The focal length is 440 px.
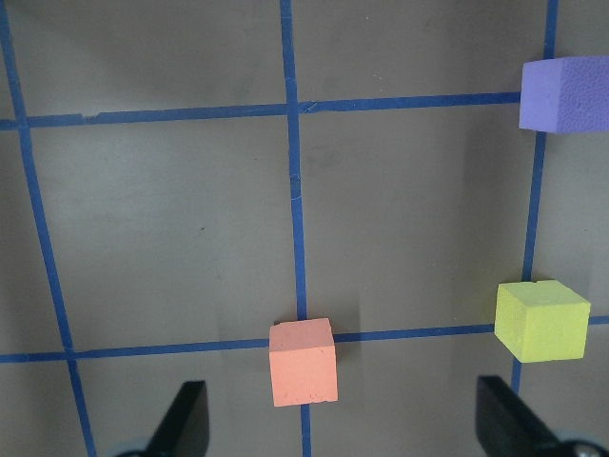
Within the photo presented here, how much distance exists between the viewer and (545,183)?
17.13 inches

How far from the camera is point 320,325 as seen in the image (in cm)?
44.8

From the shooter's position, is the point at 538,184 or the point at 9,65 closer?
the point at 9,65

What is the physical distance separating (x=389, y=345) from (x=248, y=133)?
0.869 feet

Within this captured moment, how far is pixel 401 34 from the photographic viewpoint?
1.286 feet

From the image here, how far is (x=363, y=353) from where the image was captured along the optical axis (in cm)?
47.7

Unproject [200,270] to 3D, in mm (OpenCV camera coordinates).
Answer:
(-106, 42, 443)

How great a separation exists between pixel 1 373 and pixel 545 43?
2.070ft

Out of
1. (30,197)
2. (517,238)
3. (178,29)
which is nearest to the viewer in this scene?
(178,29)

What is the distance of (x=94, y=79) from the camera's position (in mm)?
390

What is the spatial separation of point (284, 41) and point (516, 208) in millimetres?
276

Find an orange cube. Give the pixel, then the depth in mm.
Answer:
(303,362), 407 mm

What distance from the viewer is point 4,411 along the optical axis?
477mm

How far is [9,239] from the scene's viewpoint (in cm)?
42.6

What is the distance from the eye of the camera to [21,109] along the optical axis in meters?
0.39

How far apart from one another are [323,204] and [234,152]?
9.7 centimetres

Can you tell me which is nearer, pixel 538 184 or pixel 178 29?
pixel 178 29

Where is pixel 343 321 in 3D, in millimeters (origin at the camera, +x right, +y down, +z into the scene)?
(38, 98, 466)
